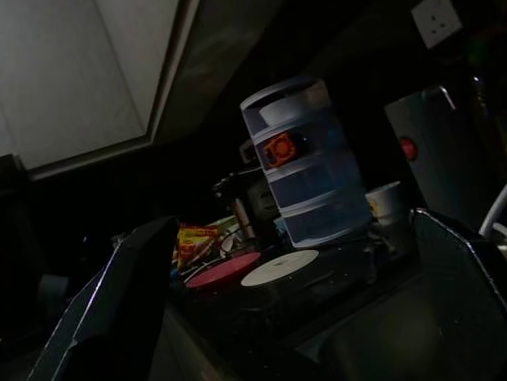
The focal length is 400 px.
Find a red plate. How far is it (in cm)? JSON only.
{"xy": [237, 267], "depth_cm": 102.9}
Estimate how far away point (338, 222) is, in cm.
96.4
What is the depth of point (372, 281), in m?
0.626
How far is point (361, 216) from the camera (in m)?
0.963
